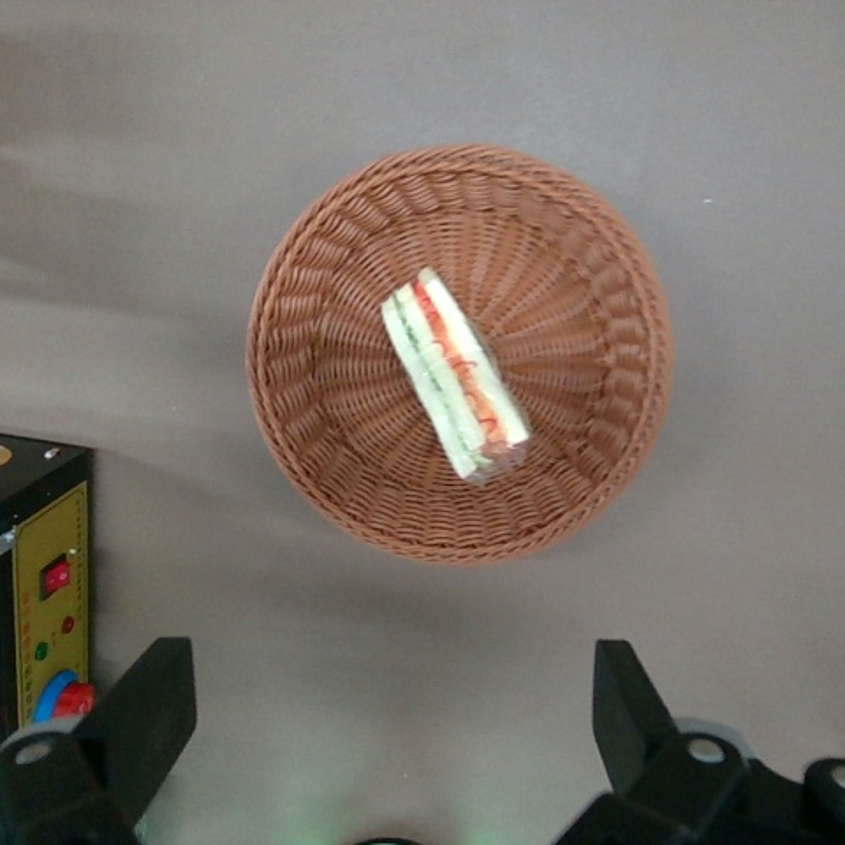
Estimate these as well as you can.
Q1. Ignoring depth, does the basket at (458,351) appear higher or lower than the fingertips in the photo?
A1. In the photo, the basket at (458,351) appears higher than the fingertips.

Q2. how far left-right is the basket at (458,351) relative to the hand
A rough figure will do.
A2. About 2 cm right, I think.

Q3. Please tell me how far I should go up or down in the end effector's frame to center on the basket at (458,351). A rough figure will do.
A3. It's 6 cm up.

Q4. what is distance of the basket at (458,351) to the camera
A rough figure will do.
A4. Its depth is about 44 cm.

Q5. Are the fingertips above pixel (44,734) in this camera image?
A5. Yes.

